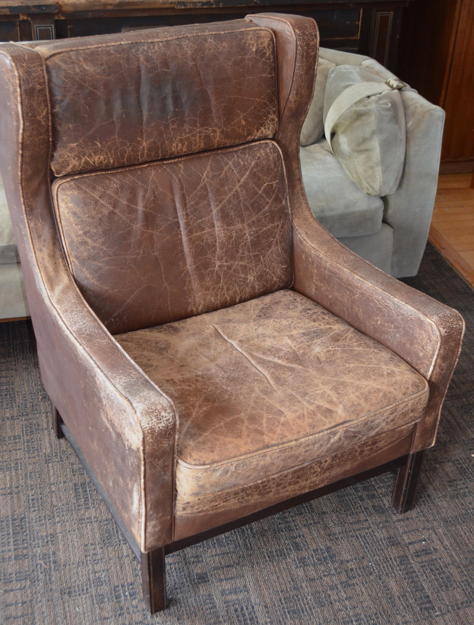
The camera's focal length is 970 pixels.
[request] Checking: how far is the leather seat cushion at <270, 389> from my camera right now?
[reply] 1.97 meters
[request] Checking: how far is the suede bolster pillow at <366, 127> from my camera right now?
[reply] 2.67 meters
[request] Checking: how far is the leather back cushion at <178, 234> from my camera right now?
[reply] 2.17 meters
